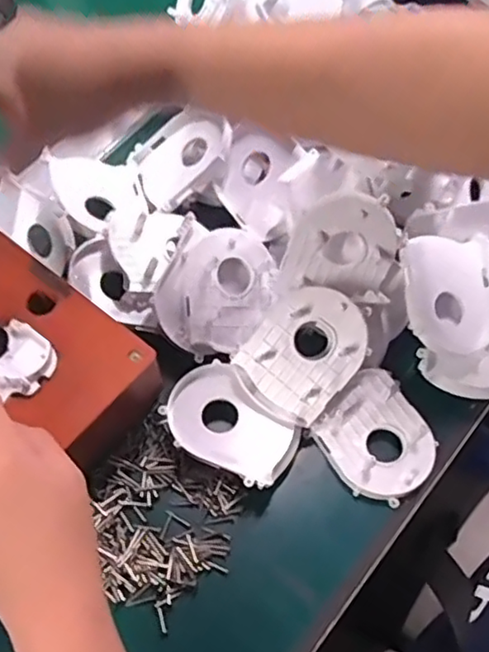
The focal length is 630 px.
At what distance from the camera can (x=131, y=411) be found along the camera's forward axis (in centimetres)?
39.5

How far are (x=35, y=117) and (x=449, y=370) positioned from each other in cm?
28.4

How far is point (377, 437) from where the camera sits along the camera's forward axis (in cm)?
40.3

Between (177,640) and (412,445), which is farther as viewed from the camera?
(412,445)

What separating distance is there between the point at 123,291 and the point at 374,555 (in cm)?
23.3

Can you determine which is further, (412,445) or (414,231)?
(414,231)

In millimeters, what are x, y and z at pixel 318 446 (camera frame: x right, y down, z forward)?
(48, 79, 401)

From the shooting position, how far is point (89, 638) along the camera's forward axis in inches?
10.95

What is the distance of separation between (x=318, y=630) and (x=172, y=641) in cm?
8.6

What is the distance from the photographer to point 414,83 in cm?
30.1

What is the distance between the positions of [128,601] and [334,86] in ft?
0.964

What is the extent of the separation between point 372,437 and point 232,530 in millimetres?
109

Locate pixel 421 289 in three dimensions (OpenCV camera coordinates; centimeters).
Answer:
(11.1, -2.1, 40.4)

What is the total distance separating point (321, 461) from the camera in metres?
0.397

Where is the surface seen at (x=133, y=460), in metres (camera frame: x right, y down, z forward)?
(-0.072, 0.087, 0.394)

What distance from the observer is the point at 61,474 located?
303 mm

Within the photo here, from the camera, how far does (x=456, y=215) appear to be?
1.442 ft

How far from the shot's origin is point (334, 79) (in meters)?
0.308

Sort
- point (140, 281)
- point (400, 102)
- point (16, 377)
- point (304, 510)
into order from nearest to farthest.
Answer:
point (400, 102) → point (16, 377) → point (304, 510) → point (140, 281)

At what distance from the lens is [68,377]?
0.351m

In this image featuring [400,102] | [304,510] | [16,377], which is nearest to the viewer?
[400,102]

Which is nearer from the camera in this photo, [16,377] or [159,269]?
[16,377]

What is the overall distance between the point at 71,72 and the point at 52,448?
0.186 meters
